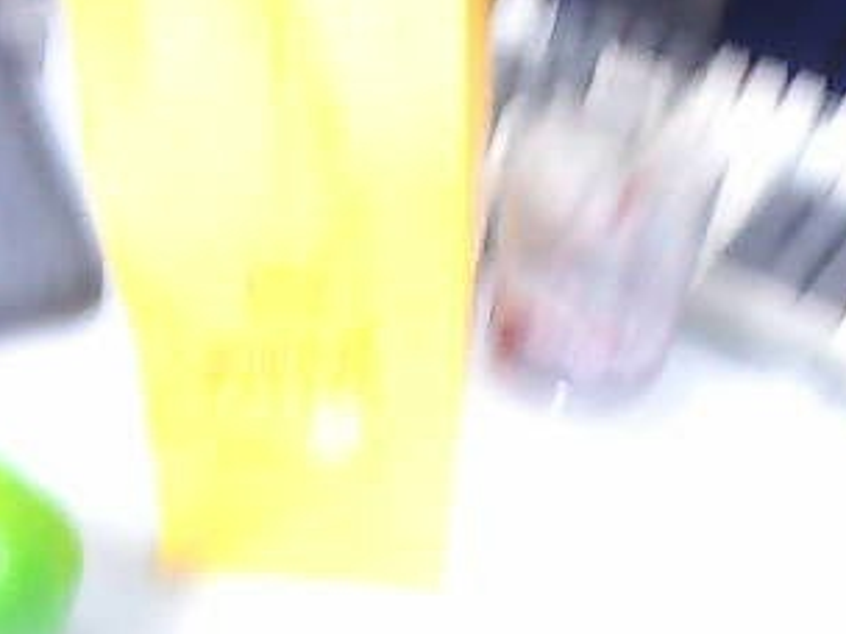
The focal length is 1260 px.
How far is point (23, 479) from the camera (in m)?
0.342
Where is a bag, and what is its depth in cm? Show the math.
Pixel: (279, 171)
Edge pixels: (96, 212), (471, 212)
Size in pixels = 471 - 96 = 375 px
True size ~ 9.2 cm
Distance from the camera = focal length * true size / size in pixels = 1260 * 9.2 / 375 = 30.9 cm
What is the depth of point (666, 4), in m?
0.605
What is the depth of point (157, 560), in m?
0.411
